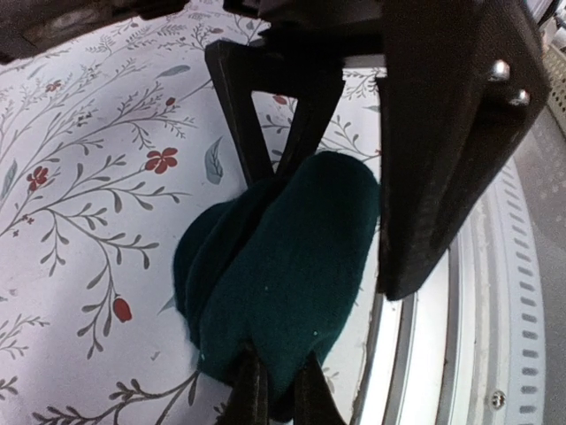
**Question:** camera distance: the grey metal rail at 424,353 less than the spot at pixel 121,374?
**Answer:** No.

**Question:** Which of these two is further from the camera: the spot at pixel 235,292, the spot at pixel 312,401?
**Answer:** The spot at pixel 235,292.

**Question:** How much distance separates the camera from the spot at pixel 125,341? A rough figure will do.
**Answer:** 10 cm.

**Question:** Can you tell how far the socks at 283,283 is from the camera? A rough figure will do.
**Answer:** 8 cm.

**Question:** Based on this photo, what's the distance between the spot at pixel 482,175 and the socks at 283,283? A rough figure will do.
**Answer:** 6 cm.

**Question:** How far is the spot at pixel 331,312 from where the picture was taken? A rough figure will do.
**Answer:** 8 cm.

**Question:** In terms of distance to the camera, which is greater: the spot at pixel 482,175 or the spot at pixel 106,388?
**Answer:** The spot at pixel 106,388.

